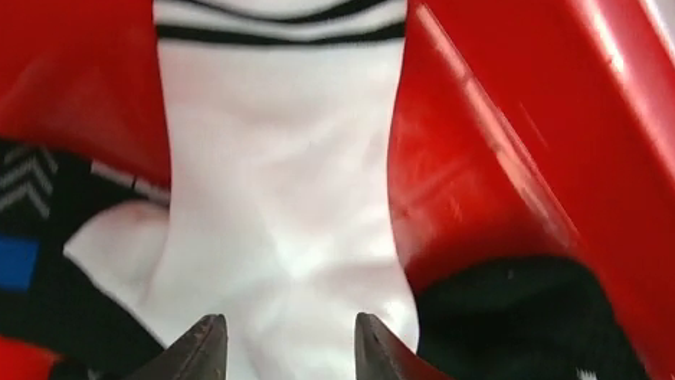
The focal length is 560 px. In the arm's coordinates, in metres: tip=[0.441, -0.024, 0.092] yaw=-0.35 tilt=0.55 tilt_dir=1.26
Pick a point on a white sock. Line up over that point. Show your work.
White sock: pixel (279, 245)
Where the gripper would land: (293, 272)
Gap right in the picture ≈ -0.004 m
Gap up in the picture ≈ 0.009 m
Picture right, in the arm's axes = (cos(yaw), sin(yaw)) = (cos(-0.35), sin(-0.35)) = (0.939, -0.343)
Picture up, in the arm's axes = (-sin(yaw), cos(yaw)) = (0.343, 0.939)
Move = gap right × picture right + gap up × picture up = -0.004 × (0.939, -0.343) + 0.009 × (0.343, 0.939) = (-0.001, 0.010) m
Target = tip + move = (0.441, -0.024) + (-0.001, 0.010) = (0.440, -0.014) m
Distance to move = √((-0.001)² + 0.010²) = 0.010 m
Lined up to begin with (within 0.02 m)? 0.010 < 0.02, so yes
